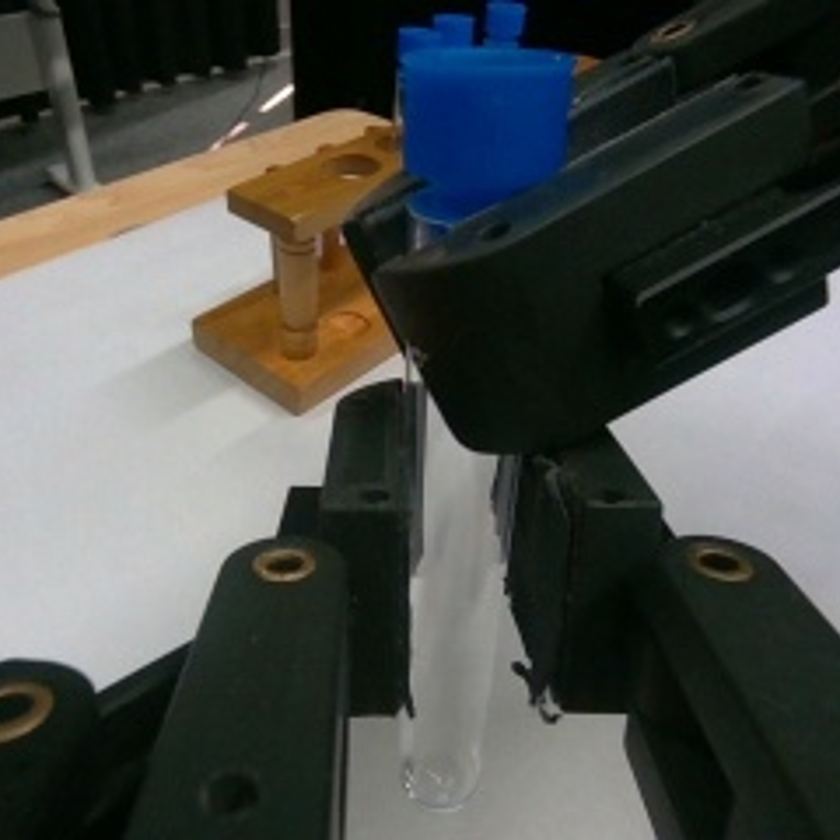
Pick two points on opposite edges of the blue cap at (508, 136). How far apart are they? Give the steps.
Real span ≈ 1.4 cm
Edges: (407, 136), (565, 136)
Span in the image = 565 − 407 = 158 px
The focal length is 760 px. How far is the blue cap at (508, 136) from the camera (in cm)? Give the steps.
Depth = focal length × real span ÷ span in the image = 760 × 1.4 ÷ 158 = 6.7 cm
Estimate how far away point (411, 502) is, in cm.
8.6
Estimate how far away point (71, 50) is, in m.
2.085
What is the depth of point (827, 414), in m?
0.322
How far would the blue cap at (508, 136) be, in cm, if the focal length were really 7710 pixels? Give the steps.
Depth = focal length × real span ÷ span in the image = 7710 × 1.4 ÷ 158 = 68.3 cm
